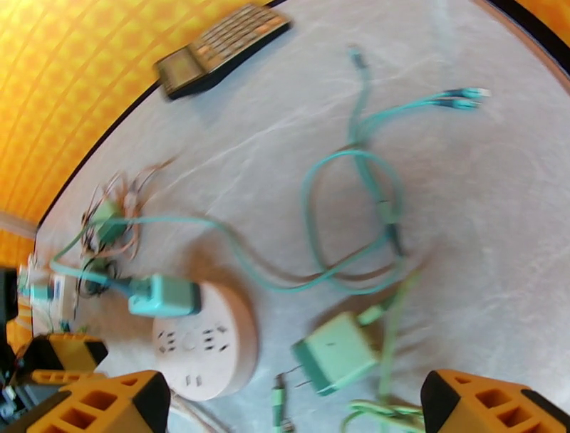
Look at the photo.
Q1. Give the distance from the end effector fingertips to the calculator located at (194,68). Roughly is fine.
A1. 0.38 meters

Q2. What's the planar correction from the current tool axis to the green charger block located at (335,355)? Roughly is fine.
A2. right: 0.02 meters; down: 0.06 meters

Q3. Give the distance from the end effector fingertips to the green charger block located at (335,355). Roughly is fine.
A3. 0.09 meters

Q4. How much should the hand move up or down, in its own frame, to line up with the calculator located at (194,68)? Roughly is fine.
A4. up: 0.12 meters

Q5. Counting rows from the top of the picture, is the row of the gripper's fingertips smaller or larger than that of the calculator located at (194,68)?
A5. larger

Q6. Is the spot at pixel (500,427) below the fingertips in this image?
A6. yes

